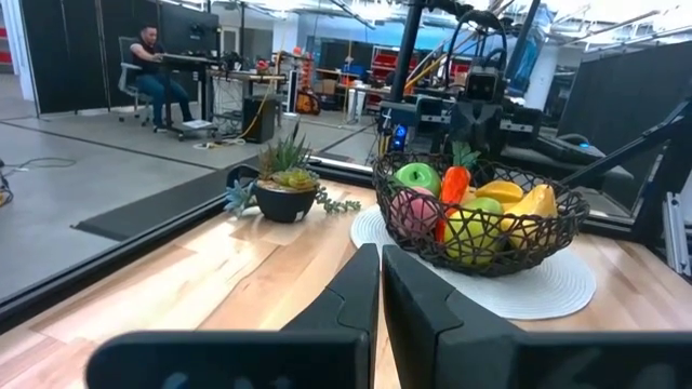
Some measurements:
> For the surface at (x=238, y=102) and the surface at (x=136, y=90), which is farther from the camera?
surface at (x=238, y=102)
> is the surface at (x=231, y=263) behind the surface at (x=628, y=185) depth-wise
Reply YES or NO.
NO
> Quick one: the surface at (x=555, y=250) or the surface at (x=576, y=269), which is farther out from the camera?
surface at (x=576, y=269)
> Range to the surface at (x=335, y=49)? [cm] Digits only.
486.0
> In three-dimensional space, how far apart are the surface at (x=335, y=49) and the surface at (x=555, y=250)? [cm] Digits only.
495.2
